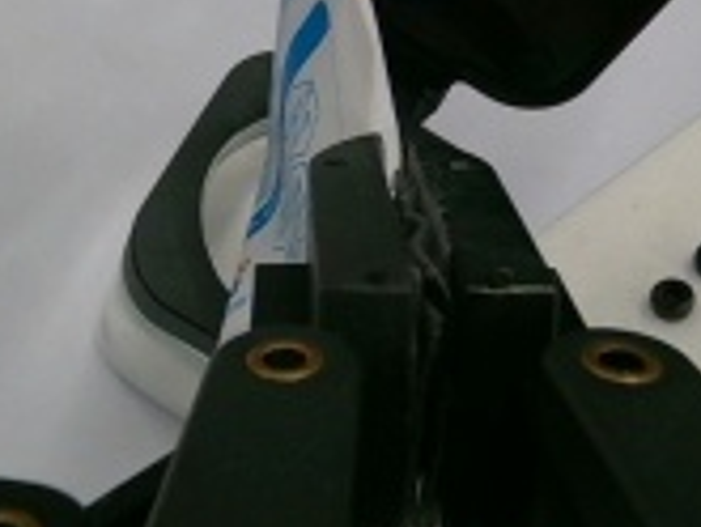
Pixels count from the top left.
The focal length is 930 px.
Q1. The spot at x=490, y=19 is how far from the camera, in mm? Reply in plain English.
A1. The camera is separated from the spot at x=490, y=19 by 207 mm.

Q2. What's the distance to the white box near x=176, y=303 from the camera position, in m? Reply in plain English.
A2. The white box near x=176, y=303 has a depth from the camera of 0.191 m.

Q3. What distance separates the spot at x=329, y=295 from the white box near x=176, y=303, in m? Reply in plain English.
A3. The spot at x=329, y=295 and the white box near x=176, y=303 are 0.112 m apart.

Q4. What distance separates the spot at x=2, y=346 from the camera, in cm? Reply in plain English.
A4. The distance from the camera to the spot at x=2, y=346 is 25.4 cm.

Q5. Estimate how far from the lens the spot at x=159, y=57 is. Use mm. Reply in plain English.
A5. Relative to the camera, the spot at x=159, y=57 sits at a depth of 300 mm.

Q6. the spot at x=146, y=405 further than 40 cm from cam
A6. no

